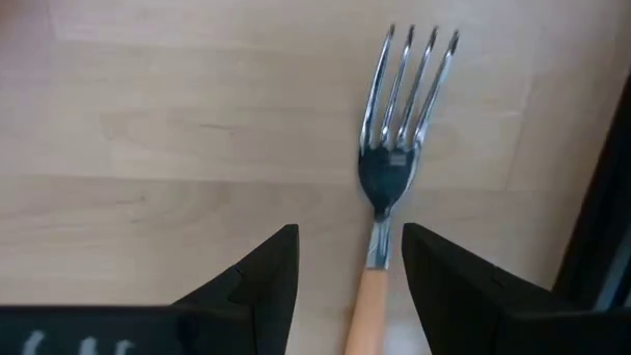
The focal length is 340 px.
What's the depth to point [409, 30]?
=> 12.0 cm
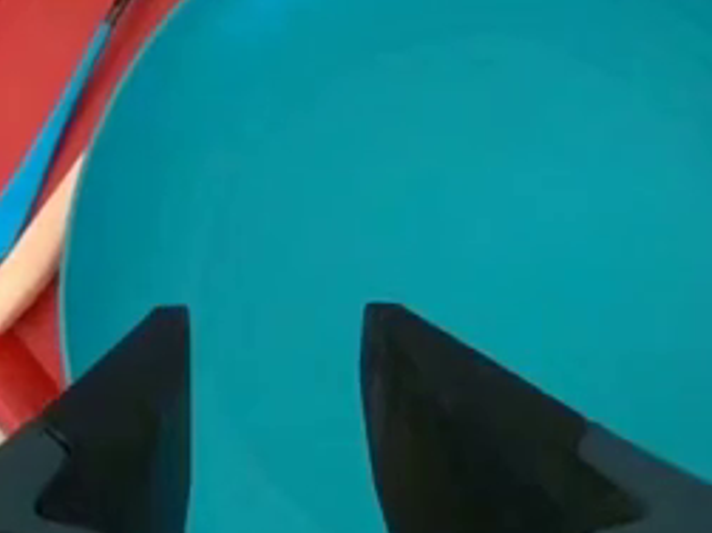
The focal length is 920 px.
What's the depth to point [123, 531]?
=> 6.4 cm
